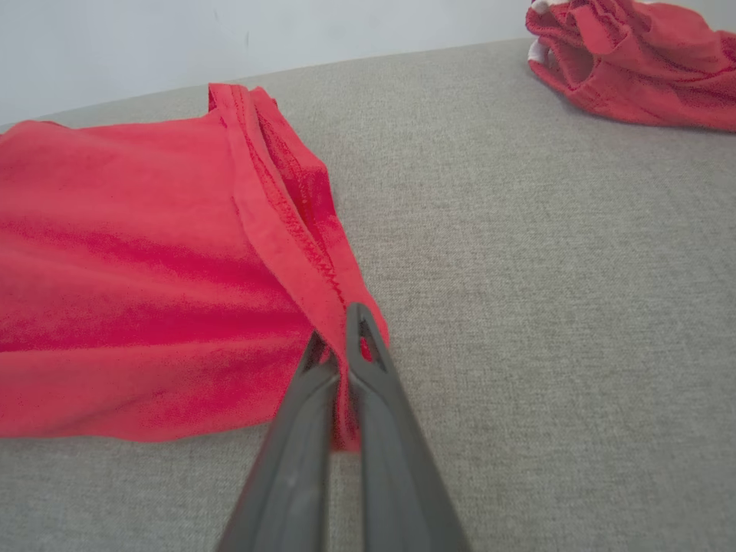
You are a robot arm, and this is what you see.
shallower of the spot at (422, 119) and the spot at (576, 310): The spot at (576, 310)
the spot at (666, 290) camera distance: 14.8 cm
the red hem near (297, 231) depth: 14.8 cm
